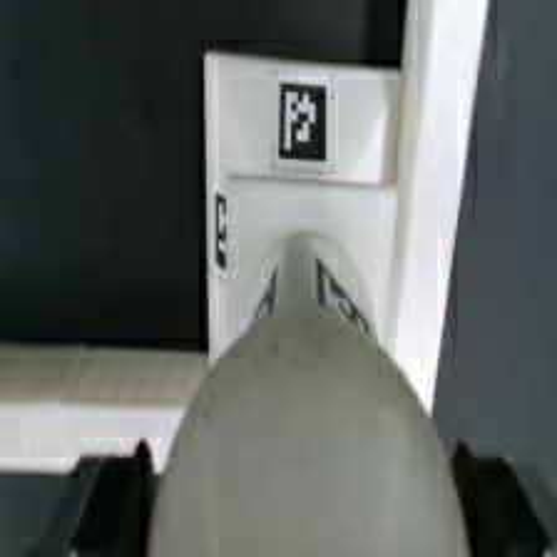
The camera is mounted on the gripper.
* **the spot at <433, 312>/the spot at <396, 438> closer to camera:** spot at <396, 438>
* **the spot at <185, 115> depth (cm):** 18.1
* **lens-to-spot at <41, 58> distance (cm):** 17.4
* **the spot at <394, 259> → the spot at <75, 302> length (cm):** 15.6
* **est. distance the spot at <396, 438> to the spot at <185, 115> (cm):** 14.3
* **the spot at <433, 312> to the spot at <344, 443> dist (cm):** 12.3
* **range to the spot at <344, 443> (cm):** 6.4
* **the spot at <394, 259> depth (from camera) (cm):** 17.3
